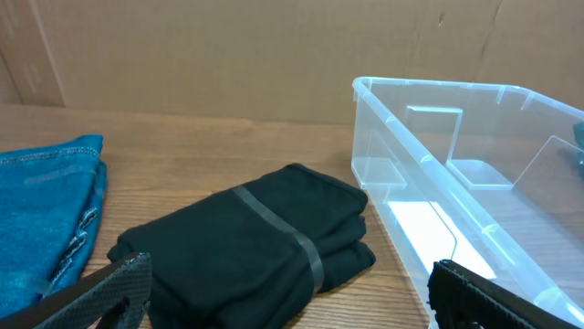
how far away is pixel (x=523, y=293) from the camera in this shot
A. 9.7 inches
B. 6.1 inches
B. 6.1 inches
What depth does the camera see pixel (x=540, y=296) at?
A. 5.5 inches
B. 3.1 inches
A. 5.5 inches
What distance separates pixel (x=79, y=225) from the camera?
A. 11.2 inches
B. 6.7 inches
A. 11.2 inches
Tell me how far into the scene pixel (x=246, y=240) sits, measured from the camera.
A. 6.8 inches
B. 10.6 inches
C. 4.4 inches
B. 10.6 inches
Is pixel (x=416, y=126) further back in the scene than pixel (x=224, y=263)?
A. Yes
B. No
A. Yes
